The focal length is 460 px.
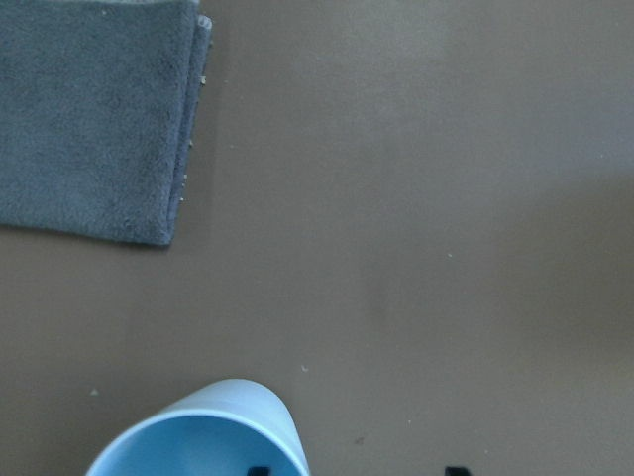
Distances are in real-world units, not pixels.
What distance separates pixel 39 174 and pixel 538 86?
25.4 cm

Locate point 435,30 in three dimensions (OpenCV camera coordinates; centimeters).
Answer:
(6.1, -10.8, 24.0)

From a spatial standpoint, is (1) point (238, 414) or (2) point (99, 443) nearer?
(1) point (238, 414)

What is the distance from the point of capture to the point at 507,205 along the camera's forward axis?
235mm

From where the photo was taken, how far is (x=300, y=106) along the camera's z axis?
0.771ft

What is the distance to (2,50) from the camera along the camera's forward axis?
0.731 feet

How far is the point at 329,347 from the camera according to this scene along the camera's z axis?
0.227 meters

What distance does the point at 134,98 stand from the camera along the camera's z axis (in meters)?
0.222

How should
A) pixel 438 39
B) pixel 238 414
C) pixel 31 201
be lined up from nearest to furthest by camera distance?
1. pixel 238 414
2. pixel 31 201
3. pixel 438 39

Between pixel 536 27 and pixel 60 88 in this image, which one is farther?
pixel 536 27

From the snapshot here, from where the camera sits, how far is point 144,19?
225 mm

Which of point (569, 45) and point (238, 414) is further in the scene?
point (569, 45)

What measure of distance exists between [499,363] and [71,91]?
0.250m

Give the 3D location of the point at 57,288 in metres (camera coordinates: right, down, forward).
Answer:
(-0.128, 0.025, 0.224)

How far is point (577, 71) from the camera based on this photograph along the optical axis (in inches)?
9.50

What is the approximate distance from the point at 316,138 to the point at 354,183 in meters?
0.030

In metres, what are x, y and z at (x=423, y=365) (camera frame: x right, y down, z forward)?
(0.052, 0.064, 0.228)

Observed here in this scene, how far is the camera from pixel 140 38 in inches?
8.85

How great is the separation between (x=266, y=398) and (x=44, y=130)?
0.166 meters

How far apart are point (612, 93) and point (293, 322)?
8.10 inches

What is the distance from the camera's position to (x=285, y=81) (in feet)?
0.773

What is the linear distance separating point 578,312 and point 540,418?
0.185 ft

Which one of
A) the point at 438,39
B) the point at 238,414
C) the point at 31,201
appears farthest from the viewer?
the point at 438,39
